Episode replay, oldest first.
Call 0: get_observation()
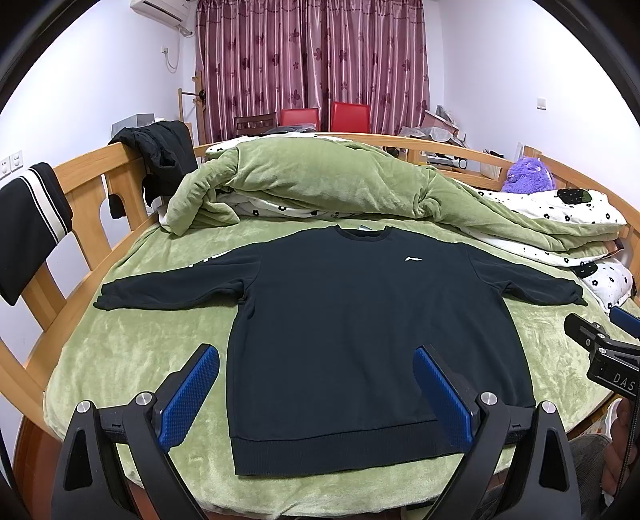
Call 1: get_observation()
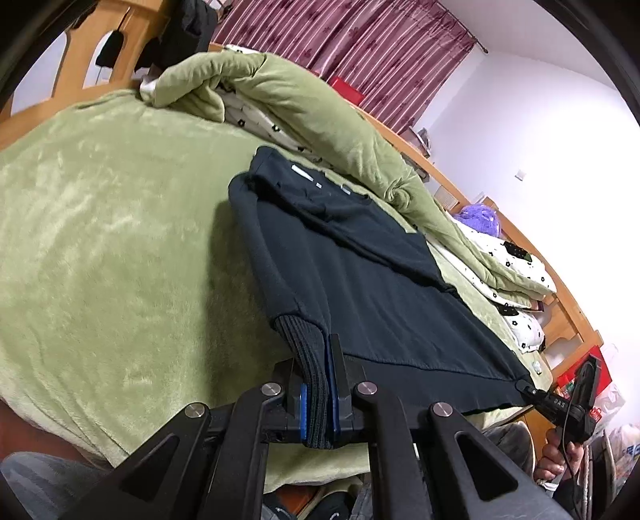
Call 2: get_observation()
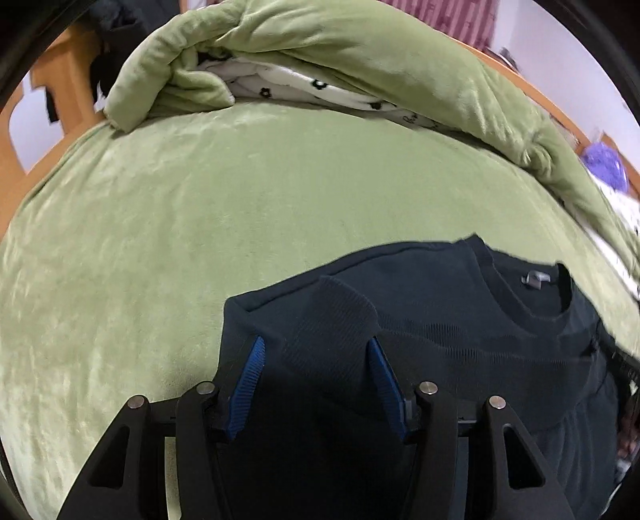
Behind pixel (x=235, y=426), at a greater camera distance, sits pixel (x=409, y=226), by 14.0 centimetres.
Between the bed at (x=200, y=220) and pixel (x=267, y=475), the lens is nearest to pixel (x=267, y=475).
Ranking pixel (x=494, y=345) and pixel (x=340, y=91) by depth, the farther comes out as pixel (x=340, y=91).
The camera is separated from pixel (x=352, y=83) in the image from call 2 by 30.6 centimetres.
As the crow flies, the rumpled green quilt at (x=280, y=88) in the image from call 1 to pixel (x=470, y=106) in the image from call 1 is 245.2 centimetres.
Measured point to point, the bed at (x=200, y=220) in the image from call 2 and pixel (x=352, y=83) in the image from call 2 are 33.5 centimetres apart.
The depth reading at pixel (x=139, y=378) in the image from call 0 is 32.4 centimetres.
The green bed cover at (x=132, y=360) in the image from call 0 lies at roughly 35.3 centimetres from the camera.
